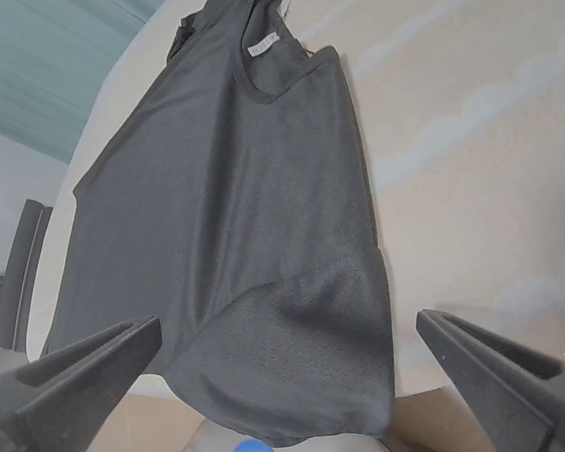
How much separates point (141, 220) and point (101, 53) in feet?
6.055

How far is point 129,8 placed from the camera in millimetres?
1184

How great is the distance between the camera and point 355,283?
119 mm

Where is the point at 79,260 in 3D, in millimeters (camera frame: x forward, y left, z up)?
(417, 343, -69)

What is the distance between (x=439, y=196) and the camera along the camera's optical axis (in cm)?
11.0

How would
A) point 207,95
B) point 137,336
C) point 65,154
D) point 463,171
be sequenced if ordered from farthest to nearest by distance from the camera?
point 65,154 > point 207,95 > point 463,171 > point 137,336

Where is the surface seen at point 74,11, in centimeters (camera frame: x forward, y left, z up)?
(109.4, 124.8, 120.5)

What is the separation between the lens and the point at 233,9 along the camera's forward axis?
298 millimetres

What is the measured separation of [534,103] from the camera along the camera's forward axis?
0.285ft

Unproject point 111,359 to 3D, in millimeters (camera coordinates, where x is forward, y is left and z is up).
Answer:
(69, 47, -39)

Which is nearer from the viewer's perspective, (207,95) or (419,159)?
(419,159)

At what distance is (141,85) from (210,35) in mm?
299

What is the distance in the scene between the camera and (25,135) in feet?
5.654

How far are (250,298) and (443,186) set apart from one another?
11.1 cm

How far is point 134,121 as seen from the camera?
417 millimetres

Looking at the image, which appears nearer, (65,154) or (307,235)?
(307,235)

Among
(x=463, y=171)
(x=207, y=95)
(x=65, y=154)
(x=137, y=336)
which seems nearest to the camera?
(x=137, y=336)

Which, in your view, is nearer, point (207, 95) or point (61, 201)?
point (207, 95)

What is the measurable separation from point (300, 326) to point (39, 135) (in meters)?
2.728

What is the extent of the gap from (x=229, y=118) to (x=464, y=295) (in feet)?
0.686

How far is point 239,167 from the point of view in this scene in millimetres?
201

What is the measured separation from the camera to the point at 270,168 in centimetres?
17.9

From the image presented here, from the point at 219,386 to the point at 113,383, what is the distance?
0.351ft
